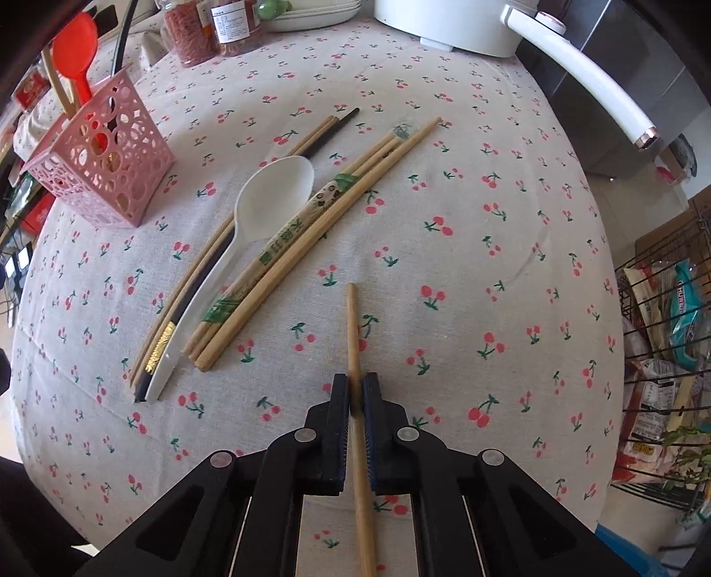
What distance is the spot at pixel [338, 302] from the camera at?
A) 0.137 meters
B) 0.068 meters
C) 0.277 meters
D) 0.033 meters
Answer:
A)
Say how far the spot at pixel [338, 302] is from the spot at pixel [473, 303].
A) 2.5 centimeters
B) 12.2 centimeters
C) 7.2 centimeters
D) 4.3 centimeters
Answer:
C)
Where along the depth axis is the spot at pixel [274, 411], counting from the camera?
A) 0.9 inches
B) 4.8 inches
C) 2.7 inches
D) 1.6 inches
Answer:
B)
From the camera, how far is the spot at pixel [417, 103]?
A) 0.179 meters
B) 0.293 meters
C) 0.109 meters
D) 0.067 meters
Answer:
A)
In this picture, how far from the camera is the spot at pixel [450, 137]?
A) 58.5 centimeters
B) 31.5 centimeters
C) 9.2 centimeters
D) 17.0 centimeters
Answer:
D)
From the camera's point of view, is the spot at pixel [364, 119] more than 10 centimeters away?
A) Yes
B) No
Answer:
A)
